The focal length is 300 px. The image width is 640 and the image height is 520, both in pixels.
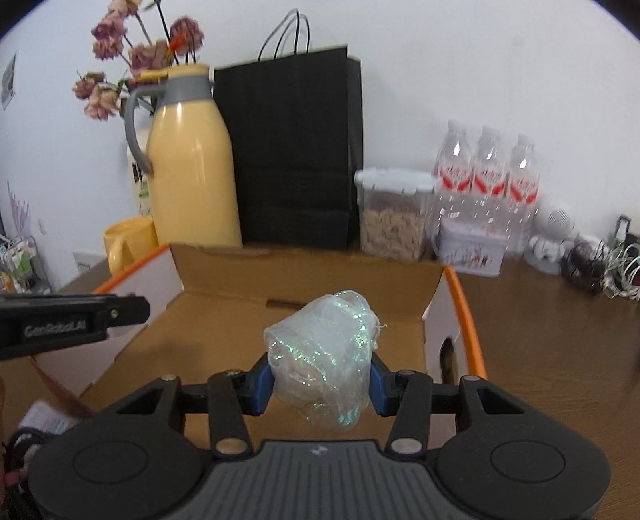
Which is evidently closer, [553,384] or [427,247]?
[553,384]

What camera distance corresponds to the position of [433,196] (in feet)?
1.26

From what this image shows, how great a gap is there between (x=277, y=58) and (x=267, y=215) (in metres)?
0.27

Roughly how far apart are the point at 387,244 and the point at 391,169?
6.64 inches

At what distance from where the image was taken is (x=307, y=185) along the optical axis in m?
0.45

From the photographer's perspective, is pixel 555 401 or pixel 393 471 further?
pixel 555 401

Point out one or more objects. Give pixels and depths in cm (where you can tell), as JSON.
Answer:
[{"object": "crumpled shimmery clear bag", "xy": [322, 356]}, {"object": "box", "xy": [224, 312], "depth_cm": 32.9}]

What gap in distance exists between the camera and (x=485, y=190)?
1.368ft

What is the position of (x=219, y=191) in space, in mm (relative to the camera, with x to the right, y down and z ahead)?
(-146, -141, 396)

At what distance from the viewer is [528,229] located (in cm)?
42.6

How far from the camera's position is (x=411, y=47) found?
0.37 meters

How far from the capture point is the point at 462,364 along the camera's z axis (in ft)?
0.58

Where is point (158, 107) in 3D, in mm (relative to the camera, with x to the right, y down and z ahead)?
(-232, -260, 319)

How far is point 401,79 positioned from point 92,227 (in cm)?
109.6

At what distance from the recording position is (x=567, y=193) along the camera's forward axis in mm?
400

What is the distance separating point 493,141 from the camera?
39.3cm

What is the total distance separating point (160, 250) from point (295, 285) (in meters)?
0.17

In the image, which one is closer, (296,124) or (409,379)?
(409,379)
